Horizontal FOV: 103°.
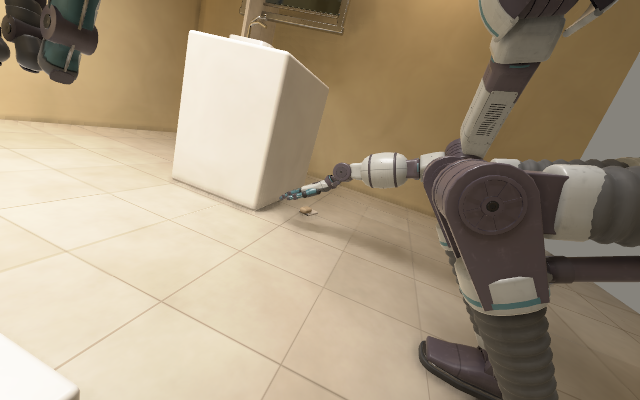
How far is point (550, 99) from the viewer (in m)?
1.798

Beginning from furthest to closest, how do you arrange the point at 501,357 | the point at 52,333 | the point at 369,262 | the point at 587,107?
the point at 587,107
the point at 369,262
the point at 52,333
the point at 501,357

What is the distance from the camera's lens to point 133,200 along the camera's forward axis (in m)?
0.982

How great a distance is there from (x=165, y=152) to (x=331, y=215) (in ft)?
4.121

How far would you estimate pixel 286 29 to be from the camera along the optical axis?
7.329 ft

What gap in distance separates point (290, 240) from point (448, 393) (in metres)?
0.669

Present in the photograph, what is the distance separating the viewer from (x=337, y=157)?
2314mm

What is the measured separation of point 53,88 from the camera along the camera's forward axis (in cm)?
164.6

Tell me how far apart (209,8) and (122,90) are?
3.721 feet

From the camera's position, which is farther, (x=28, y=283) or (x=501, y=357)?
(x=28, y=283)

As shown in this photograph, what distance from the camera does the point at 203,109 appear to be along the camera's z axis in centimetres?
116.9

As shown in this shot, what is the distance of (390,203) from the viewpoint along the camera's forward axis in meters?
2.220

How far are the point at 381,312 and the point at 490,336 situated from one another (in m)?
0.427

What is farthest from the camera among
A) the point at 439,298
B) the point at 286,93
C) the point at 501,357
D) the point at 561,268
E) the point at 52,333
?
the point at 286,93

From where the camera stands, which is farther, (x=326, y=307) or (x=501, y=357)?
(x=326, y=307)

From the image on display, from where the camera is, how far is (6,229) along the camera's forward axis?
2.129 ft

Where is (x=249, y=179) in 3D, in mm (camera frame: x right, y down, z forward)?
(-322, -94, 1168)

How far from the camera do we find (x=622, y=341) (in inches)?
38.80

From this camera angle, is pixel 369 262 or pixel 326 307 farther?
pixel 369 262

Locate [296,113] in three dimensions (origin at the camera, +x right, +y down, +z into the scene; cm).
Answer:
(-11.7, -42.9, 126.6)

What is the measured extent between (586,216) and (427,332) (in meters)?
0.557

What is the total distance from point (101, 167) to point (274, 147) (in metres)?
0.830

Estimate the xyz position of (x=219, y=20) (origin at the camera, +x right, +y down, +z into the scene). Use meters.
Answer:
(-0.943, -1.685, 2.396)
